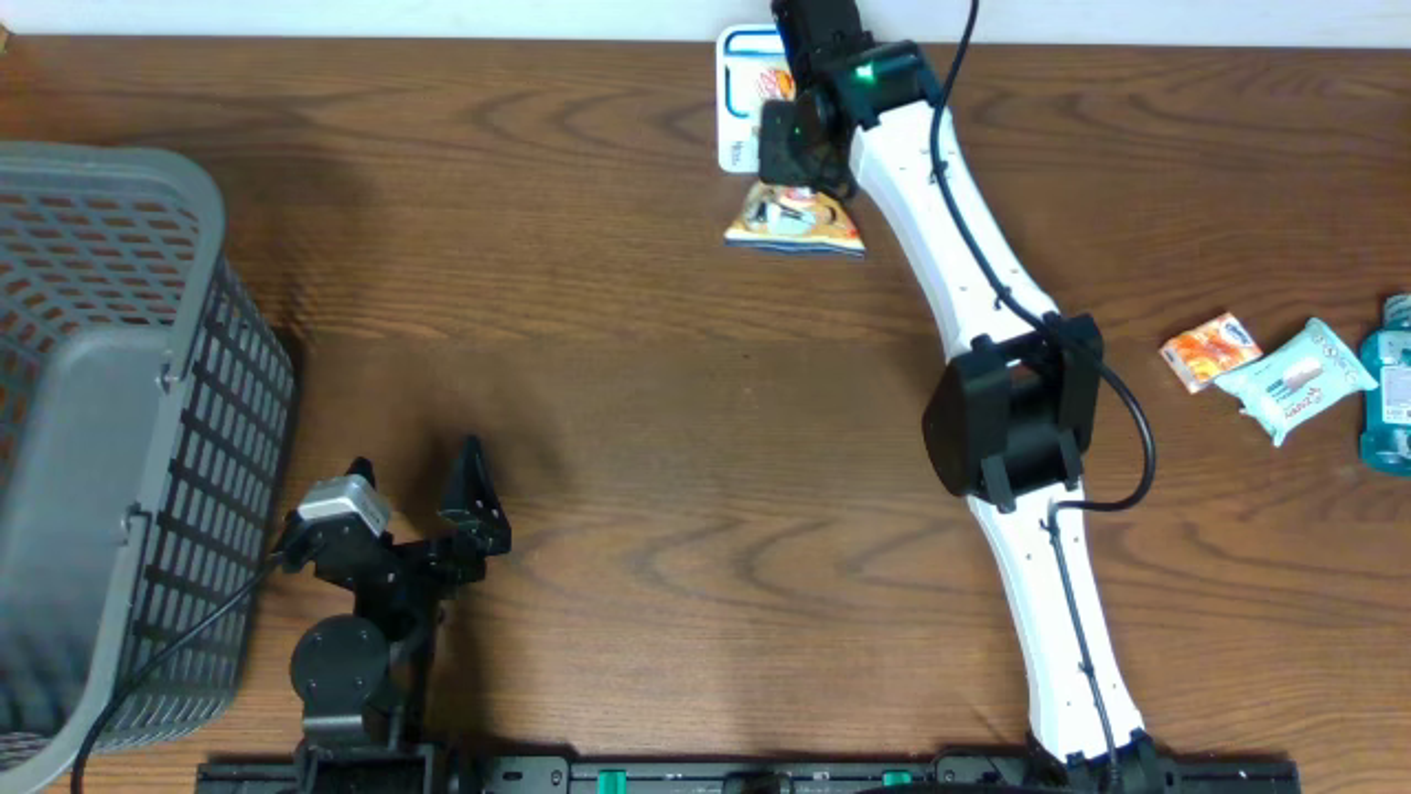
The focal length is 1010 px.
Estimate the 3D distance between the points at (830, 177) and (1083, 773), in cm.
50.0
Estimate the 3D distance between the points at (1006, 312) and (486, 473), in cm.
38.1
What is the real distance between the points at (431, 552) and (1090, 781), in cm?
47.1
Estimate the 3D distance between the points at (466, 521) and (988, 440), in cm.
35.1
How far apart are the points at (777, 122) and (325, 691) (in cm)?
56.2
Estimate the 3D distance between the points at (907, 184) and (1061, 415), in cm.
17.9
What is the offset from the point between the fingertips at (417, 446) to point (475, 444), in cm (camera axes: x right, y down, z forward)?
4.8, -0.3, -2.0
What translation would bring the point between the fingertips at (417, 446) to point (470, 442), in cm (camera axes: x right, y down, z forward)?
4.6, -0.4, -2.5
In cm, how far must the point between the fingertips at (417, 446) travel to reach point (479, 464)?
5.5
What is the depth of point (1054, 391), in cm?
65.6
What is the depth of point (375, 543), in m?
0.69
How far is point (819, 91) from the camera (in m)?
0.69
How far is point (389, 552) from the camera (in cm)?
68.2
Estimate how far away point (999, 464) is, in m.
0.64
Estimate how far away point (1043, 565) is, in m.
0.66
